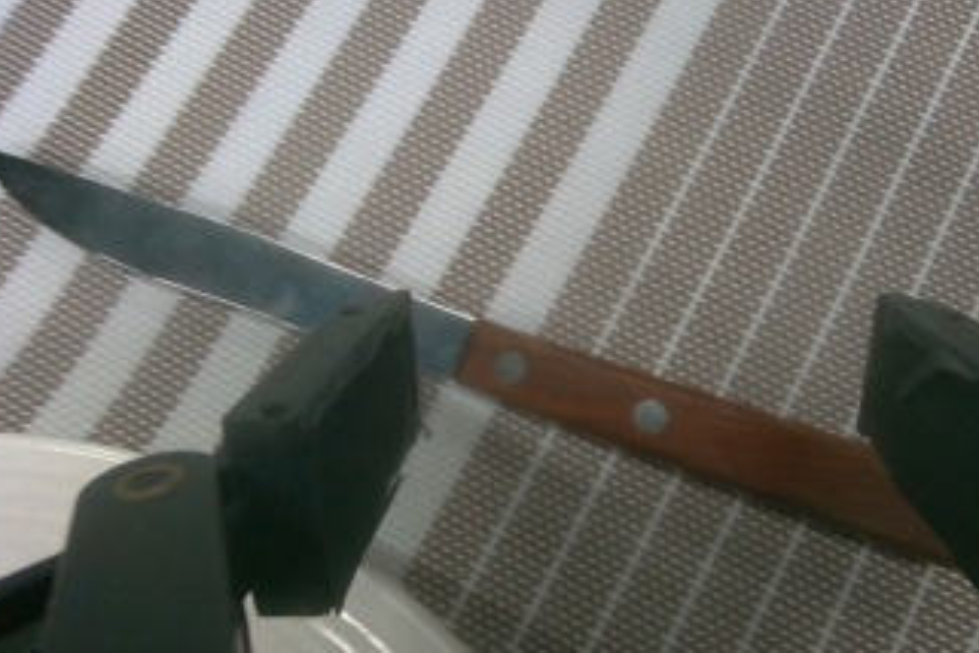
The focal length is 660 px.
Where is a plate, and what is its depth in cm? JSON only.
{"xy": [10, 477], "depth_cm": 9.8}
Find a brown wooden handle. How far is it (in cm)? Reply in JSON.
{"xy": [721, 437], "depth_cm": 12.0}
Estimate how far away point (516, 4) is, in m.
0.144
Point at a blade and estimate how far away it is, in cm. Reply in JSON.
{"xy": [163, 242], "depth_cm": 13.3}
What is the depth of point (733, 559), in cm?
12.8
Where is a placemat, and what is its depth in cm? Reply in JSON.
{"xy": [654, 135], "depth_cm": 14.0}
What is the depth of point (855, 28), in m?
0.143
